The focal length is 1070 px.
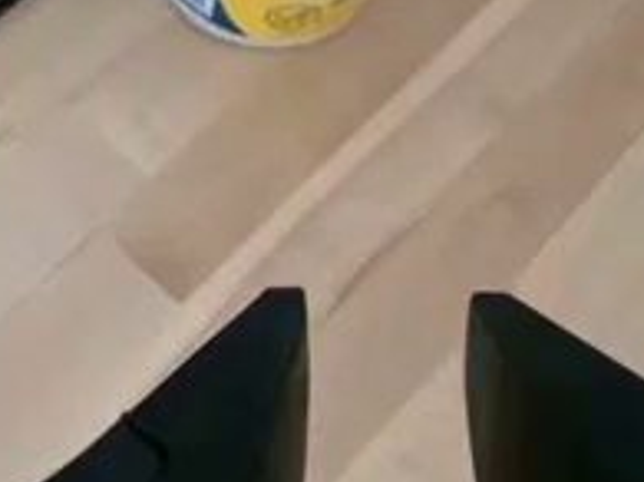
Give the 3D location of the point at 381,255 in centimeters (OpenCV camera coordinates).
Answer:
(2.5, 0.5, 46.4)

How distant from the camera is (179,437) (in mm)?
73

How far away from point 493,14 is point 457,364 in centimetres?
16.7

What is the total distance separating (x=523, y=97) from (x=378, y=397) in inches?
6.14

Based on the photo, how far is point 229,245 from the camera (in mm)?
453

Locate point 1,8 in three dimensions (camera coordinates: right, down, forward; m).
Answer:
(-0.141, -0.102, 0.457)

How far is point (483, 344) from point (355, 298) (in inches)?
14.10

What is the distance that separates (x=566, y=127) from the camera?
19.53 inches

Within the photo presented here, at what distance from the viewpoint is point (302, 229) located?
460mm

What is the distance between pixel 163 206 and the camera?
1.481 ft

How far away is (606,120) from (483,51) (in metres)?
0.065

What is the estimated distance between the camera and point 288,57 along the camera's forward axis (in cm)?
47.9

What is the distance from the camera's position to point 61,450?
1.379 feet

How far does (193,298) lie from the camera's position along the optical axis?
0.444 metres

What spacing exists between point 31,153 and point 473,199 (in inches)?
7.63

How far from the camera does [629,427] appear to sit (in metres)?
0.077

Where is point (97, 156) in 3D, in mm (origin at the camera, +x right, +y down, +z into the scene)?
(-96, -36, 451)
